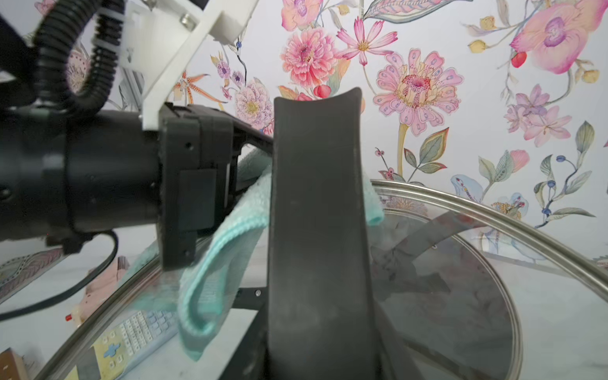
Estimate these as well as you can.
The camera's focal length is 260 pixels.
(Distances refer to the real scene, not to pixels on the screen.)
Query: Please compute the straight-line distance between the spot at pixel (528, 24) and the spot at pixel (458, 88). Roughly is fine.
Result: around 12 centimeters
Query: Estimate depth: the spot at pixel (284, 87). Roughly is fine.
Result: around 56 centimeters
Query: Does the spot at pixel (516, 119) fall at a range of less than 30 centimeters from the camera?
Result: no
